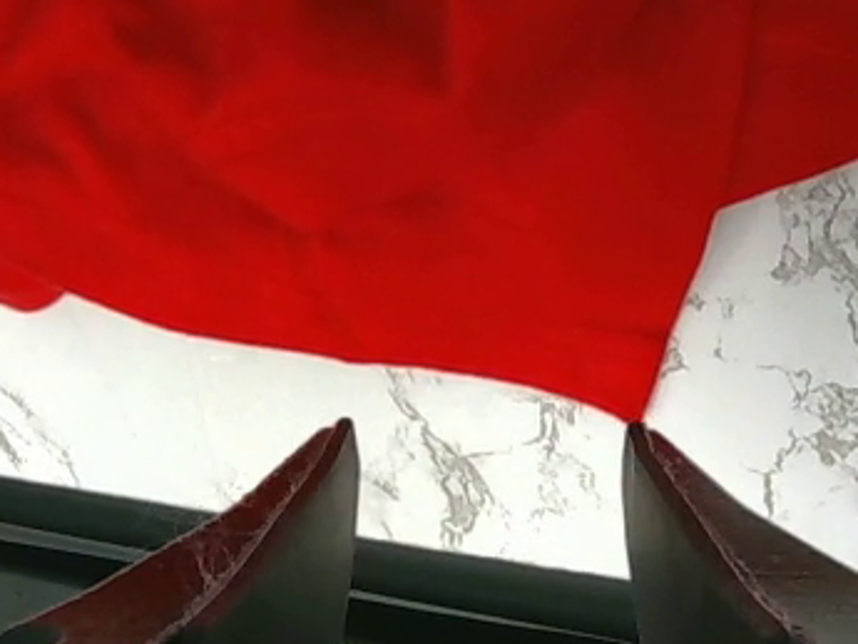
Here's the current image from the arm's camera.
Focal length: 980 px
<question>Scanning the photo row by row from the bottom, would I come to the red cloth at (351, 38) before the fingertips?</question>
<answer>No.</answer>
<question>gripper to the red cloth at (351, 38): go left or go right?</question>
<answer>Left.</answer>
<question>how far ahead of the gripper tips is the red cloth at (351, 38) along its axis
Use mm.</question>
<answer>58 millimeters.</answer>
